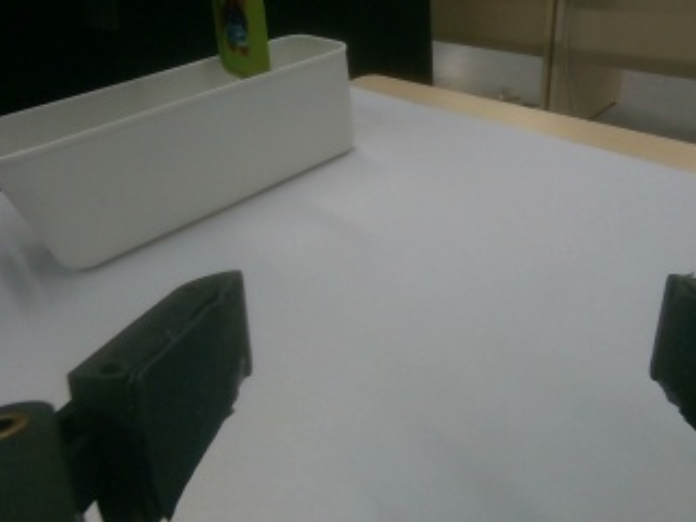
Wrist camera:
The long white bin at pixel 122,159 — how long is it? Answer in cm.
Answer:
25.4 centimeters
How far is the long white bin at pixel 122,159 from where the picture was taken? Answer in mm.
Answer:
319 millimeters
